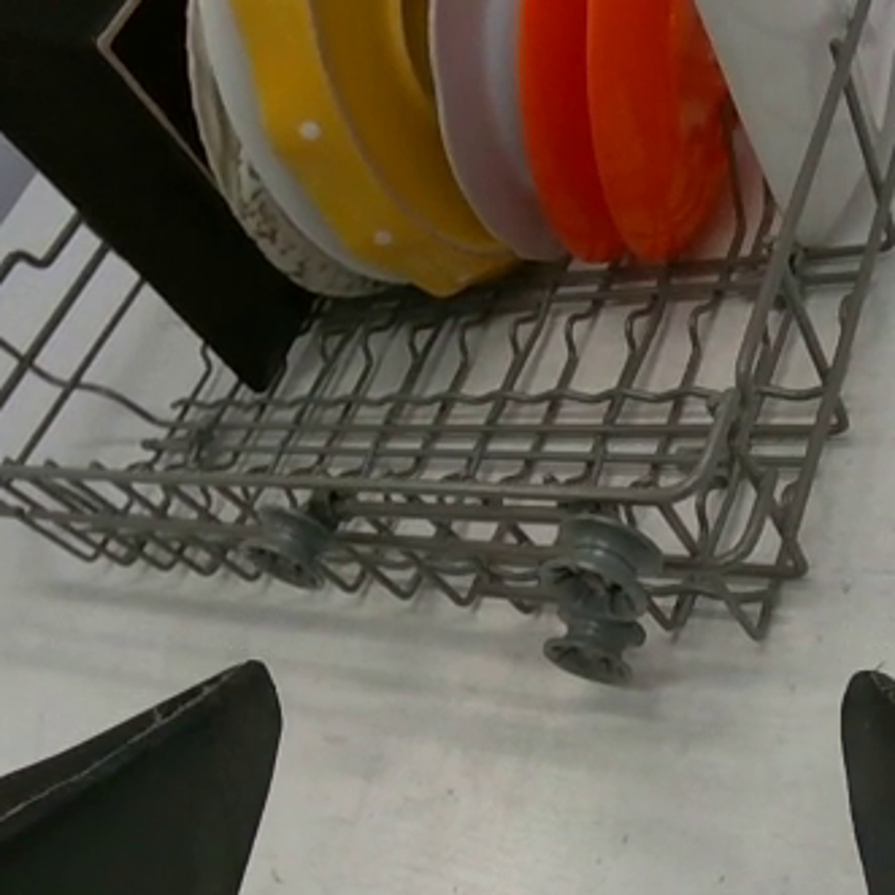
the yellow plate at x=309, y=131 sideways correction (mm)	left by 99
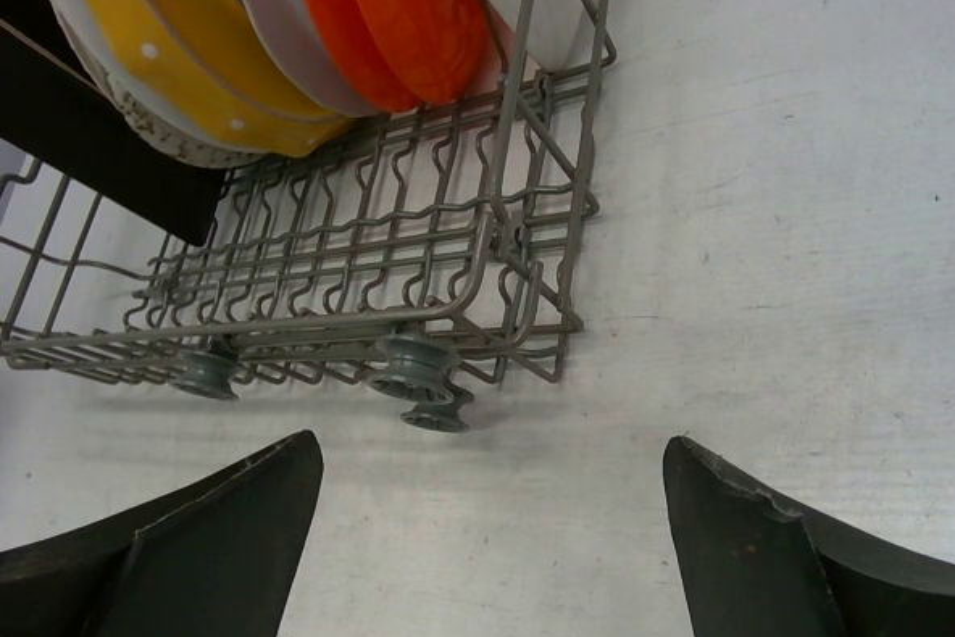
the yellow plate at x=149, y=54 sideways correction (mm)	left by 163
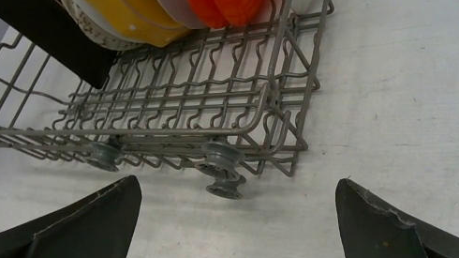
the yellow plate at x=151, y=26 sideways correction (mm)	left by 97
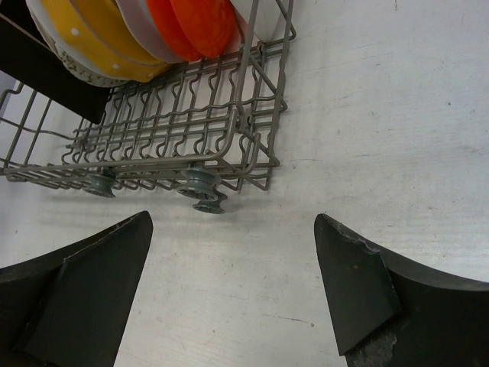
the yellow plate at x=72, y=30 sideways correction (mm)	left by 161
